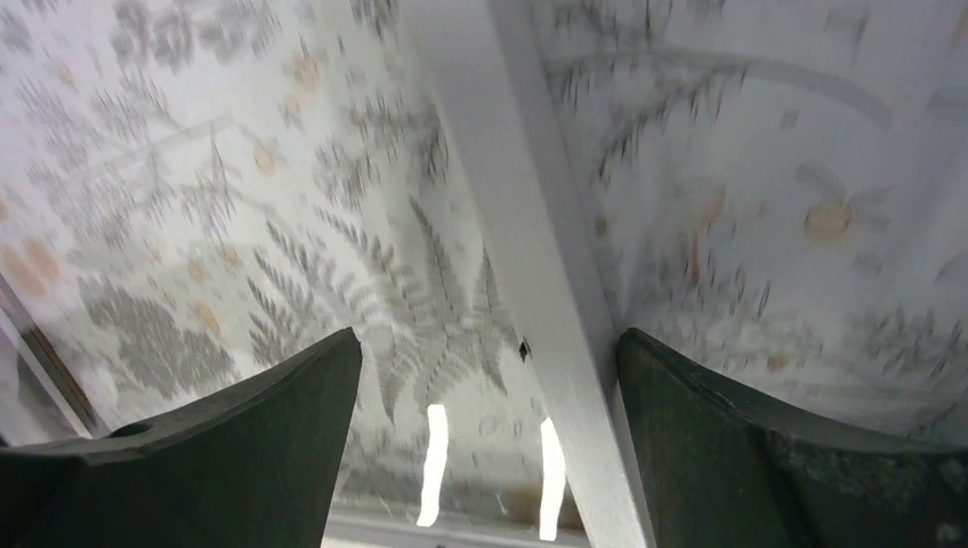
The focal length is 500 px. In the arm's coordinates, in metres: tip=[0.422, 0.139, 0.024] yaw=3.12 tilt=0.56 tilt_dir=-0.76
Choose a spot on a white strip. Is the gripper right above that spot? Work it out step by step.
White strip: pixel (435, 462)
Spot straight below the gripper: (510, 309)
Error right in the picture ≈ -0.036 m
Error up in the picture ≈ -0.093 m
Picture right, in the arm's axes = (cos(yaw), sin(yaw)) = (cos(3.12), sin(3.12)) = (-1.000, 0.022)
Picture up, in the arm's axes = (-sin(yaw), cos(yaw)) = (-0.022, -1.000)
Move = error right · picture right + error up · picture up = -0.036 · (-1.000, 0.022) + (-0.093) · (-0.022, -1.000) = (0.038, 0.092) m
Target = tip + move = (0.422, 0.139) + (0.038, 0.092) = (0.460, 0.231) m
Length of the move = √(0.038² + 0.092²) = 0.100 m
Lined up (within 0.02 m)? 0.100 ≥ 0.02, so no
